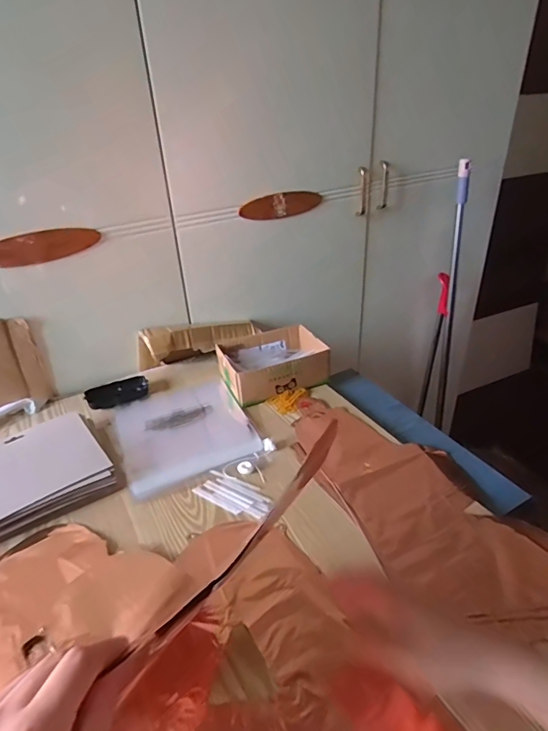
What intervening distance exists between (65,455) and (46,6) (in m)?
0.627

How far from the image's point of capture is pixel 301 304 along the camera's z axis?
1.154 meters

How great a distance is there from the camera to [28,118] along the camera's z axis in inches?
26.54

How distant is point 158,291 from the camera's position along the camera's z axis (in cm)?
87.4

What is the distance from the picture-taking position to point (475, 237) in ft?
4.591

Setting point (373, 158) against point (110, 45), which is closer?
point (110, 45)

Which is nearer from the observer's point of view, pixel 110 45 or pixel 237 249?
pixel 110 45

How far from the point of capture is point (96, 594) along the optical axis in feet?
1.640

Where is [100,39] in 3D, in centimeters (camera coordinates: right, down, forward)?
(-25.8, -48.3, 65.6)

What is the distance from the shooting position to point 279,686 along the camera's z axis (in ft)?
1.394

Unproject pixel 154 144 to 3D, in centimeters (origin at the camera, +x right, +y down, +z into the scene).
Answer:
(-20.8, -38.3, 76.7)

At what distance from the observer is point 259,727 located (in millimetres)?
390

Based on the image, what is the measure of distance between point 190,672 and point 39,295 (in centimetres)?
62.9

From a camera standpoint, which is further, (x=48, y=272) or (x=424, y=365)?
(x=424, y=365)

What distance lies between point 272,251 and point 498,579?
80.2cm

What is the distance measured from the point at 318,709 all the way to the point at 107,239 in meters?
0.748

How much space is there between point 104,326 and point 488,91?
110.2 cm

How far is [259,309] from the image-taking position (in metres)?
1.112

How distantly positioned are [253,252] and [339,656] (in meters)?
0.824

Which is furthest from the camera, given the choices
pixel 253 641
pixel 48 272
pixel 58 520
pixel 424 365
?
pixel 424 365

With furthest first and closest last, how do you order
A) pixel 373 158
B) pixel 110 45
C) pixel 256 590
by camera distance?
1. pixel 373 158
2. pixel 110 45
3. pixel 256 590

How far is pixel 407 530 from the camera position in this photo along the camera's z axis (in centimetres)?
55.6

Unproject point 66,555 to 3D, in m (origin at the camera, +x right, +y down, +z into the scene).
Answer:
(-0.254, 0.233, 0.543)
